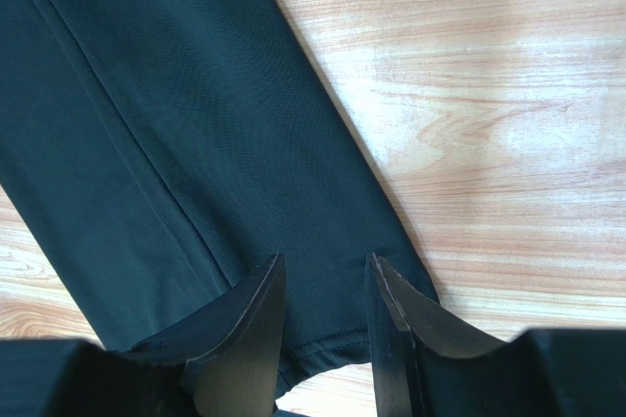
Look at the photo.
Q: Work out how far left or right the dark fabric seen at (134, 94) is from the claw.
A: I'd say 10.3 centimetres left.
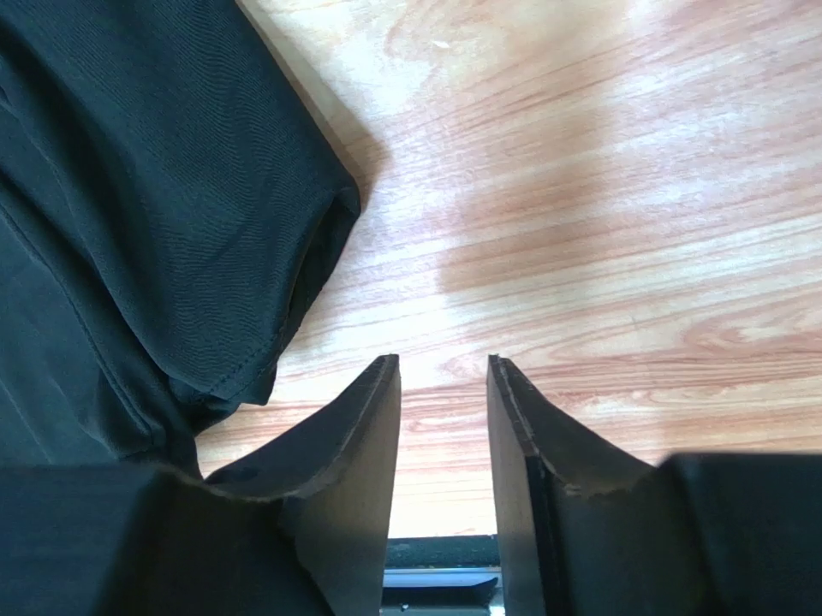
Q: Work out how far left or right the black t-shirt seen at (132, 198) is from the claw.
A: I'd say 9.9 centimetres left.
